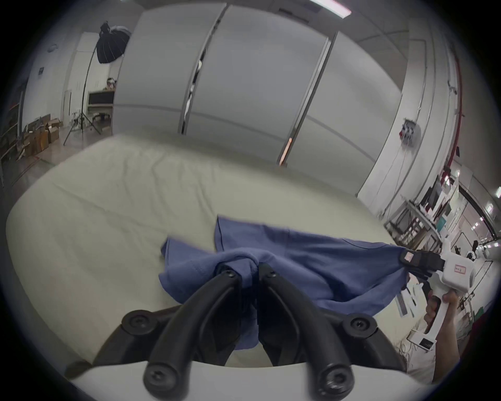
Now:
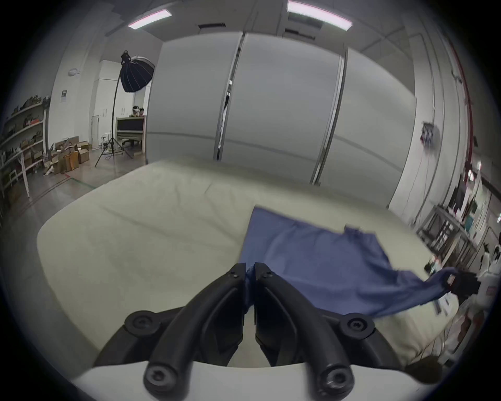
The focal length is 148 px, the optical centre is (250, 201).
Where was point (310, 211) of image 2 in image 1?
[265, 190]
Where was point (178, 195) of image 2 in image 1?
[126, 169]
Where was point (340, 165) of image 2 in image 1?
[310, 147]
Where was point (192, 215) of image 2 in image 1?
[134, 190]
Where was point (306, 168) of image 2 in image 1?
[274, 147]
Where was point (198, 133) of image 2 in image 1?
[164, 105]
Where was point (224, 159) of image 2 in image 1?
[189, 133]
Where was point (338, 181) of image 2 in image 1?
[307, 163]
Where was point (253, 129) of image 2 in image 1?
[221, 103]
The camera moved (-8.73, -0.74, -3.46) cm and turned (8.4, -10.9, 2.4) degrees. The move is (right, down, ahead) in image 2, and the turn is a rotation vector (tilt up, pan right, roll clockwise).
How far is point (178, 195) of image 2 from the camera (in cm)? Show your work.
Same point in image 1: (126, 169)
Lens distortion: too large to triangulate
Estimated depth ≈ 52.5 cm
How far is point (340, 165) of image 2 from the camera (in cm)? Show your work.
Same point in image 1: (310, 147)
Lens distortion: too large to triangulate
Estimated depth ≈ 131.0 cm
